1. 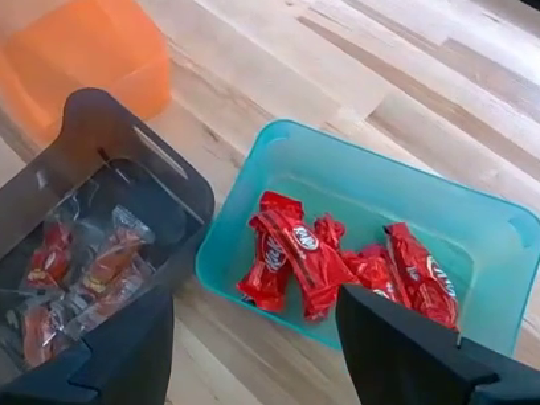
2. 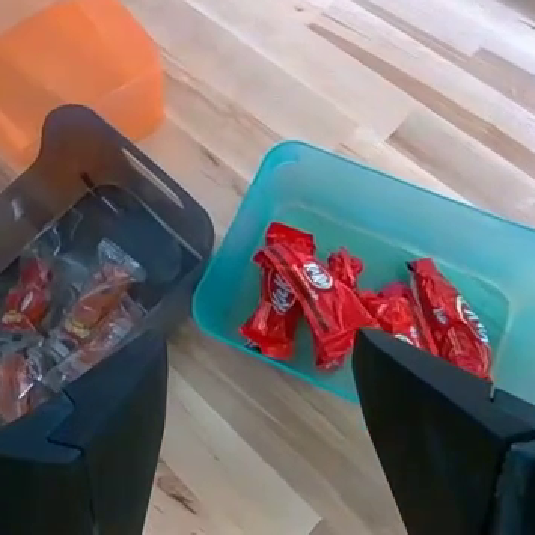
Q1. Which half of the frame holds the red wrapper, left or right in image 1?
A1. right

